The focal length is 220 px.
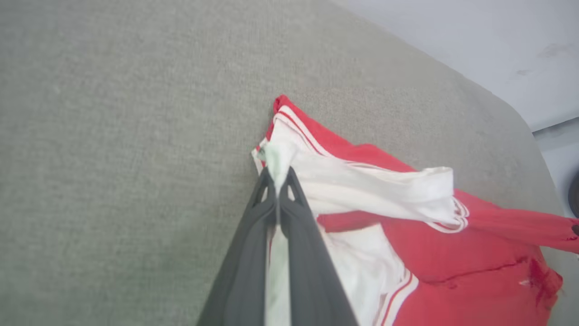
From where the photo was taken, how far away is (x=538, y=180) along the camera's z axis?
0.412 metres

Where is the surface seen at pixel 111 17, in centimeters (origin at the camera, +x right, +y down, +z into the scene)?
(-14.5, -11.2, 17.4)

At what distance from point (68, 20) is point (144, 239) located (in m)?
0.177

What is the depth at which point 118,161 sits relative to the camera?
5.52 inches

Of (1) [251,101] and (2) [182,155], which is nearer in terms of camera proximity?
(2) [182,155]

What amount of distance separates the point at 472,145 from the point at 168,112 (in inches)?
15.99

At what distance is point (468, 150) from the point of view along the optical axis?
32.1 centimetres

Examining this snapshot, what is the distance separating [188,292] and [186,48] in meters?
0.187

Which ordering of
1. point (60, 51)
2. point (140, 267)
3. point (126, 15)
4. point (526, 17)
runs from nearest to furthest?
point (140, 267) < point (60, 51) < point (126, 15) < point (526, 17)

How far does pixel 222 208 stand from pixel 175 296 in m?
0.059

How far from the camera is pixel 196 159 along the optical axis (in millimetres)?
160

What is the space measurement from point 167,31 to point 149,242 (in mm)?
171

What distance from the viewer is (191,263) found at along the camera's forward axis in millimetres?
139

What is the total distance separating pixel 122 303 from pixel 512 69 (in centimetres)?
98.4

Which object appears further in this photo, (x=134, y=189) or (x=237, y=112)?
(x=237, y=112)

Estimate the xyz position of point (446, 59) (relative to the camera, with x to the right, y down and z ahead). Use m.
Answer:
(0.450, -0.273, 0.623)

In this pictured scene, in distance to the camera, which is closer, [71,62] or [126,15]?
[71,62]

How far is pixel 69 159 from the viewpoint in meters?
0.130

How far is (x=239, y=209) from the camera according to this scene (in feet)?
0.525

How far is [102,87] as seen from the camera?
0.497ft

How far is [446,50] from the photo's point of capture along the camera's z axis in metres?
0.596

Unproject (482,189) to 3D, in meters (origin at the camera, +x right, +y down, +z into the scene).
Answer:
(0.269, 0.049, 0.299)

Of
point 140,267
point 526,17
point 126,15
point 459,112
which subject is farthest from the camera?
point 526,17
